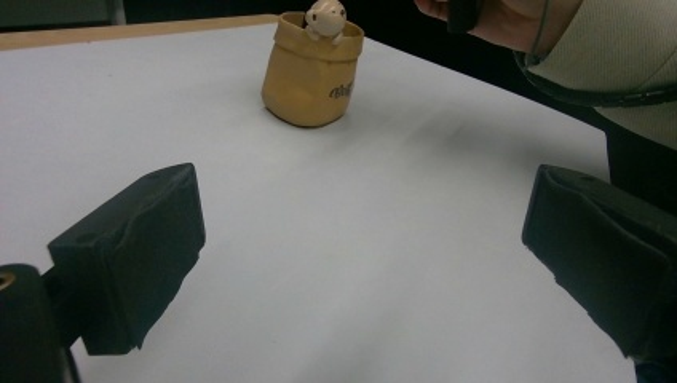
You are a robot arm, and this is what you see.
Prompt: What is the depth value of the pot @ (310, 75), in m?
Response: 0.279 m.

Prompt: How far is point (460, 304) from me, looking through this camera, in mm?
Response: 194 mm.

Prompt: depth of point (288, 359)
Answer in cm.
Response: 15.0 cm.

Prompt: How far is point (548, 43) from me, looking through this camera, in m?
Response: 0.273 m.

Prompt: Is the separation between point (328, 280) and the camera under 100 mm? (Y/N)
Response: N.

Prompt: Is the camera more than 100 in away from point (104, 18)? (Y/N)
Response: N.

